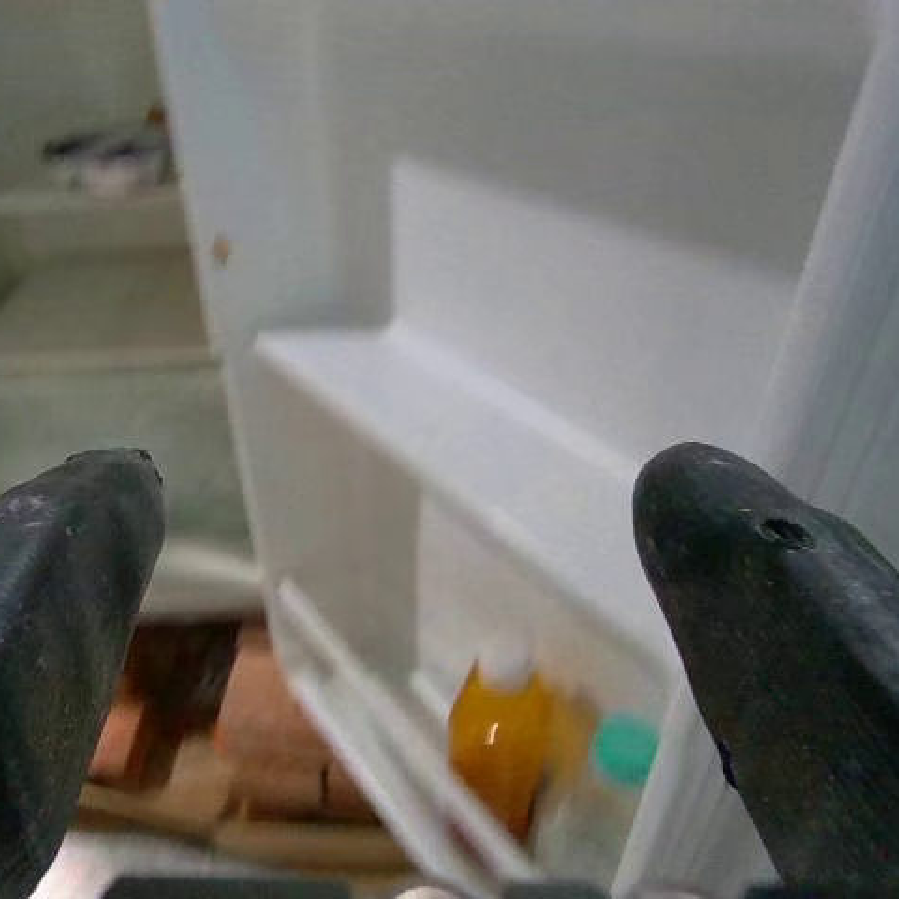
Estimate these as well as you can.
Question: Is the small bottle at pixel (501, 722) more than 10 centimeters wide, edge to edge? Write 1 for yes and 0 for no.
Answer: 0

